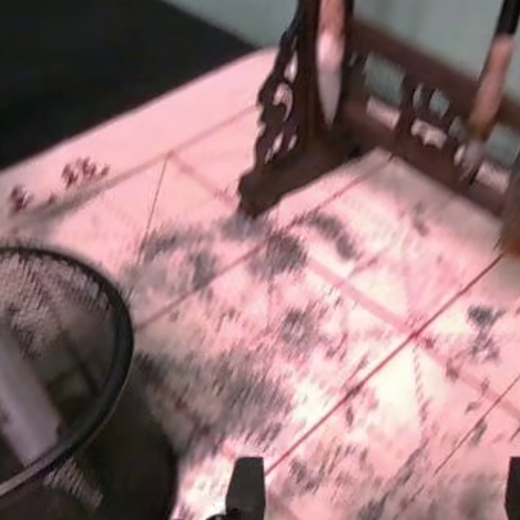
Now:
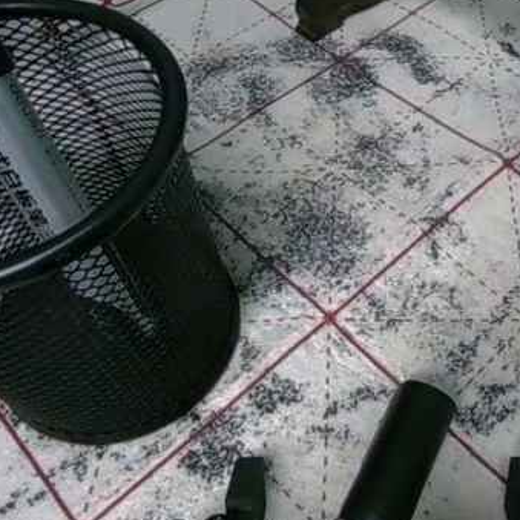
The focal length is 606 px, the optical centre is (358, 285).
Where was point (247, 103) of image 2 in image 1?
[192, 277]
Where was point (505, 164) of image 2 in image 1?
[412, 335]
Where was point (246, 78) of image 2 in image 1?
[192, 254]
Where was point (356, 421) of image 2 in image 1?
out of view
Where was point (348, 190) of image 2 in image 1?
[277, 361]
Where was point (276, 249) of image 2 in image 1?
[213, 417]
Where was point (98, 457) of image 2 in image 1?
out of view
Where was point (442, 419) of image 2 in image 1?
out of view
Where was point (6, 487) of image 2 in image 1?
out of view
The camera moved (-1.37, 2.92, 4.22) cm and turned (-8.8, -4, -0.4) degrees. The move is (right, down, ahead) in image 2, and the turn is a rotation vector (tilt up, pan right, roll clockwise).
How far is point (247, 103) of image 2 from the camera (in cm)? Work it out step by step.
Same point in image 1: (192, 277)
Lens distortion: small
With the camera's turn undone = (192, 277) rotated by (8.8, 4, 0.4) degrees = (235, 183)
Shift in y = 183 - 103 = 80 px
Pixels from centre = 183 - 285 = -102 px
Depth = (focal length * move down - pixels from centre * move ahead) / shift = (606 * 2.92 - (-102) * 4.22) / 80 = (1769.52 - (-430.44)) / 80 = 2199.96 / 80 = 27.5 cm
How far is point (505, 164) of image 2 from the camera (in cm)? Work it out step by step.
Same point in image 1: (412, 335)
Lens distortion: small
With the camera's turn undone = (412, 335) rotated by (8.8, 4, 0.4) degrees = (455, 242)
Shift in y = 242 - 164 = 78 px
Pixels from centre = 242 - 285 = -43 px
Depth = (focal length * move down - pixels from centre * move ahead) / shift = (606 * 2.92 - (-43) * 4.22) / 78 = (1769.52 - (-181.46)) / 78 = 1950.98 / 78 = 25.0 cm
